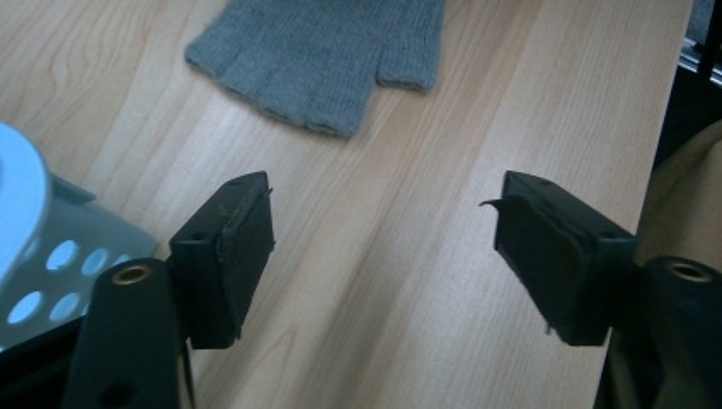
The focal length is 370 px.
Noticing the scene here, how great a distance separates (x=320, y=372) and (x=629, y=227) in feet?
0.512

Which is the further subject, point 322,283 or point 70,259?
point 322,283

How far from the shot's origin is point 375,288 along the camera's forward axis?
157 mm

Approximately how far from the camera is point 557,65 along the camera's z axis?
0.645ft

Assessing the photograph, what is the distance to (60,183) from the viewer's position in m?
0.089

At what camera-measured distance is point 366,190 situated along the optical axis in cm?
16.9

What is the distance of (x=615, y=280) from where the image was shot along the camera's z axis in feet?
0.232

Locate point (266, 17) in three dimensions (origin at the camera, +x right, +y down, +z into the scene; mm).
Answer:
(-48, -95, 187)

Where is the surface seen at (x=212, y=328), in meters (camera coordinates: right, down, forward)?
(-0.031, 0.025, 0.076)

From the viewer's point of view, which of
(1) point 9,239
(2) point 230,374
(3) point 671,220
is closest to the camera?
(1) point 9,239

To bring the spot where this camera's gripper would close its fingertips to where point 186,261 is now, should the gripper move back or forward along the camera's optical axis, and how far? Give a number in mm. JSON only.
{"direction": "back", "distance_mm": 37}

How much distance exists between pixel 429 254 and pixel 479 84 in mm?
93

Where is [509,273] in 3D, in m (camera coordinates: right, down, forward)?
(0.066, 0.030, 0.163)

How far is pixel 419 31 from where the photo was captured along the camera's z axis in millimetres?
189

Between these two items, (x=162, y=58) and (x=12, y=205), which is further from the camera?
(x=162, y=58)

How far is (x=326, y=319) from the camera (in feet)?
0.500

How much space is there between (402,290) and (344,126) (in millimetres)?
76

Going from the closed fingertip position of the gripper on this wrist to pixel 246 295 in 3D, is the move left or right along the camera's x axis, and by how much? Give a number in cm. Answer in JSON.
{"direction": "left", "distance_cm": 3.1}

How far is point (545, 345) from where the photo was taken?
0.156 m

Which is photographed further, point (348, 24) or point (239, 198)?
point (348, 24)

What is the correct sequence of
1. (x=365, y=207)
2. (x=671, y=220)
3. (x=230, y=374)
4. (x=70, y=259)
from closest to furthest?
(x=70, y=259)
(x=230, y=374)
(x=365, y=207)
(x=671, y=220)

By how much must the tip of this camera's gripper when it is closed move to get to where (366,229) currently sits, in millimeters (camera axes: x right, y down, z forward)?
(-2, 15, 56)

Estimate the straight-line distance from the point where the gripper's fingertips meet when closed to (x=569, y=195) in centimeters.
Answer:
4.9

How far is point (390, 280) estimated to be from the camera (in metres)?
0.159

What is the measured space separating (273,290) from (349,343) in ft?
0.126

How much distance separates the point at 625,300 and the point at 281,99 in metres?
0.148

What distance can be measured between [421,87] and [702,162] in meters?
0.180
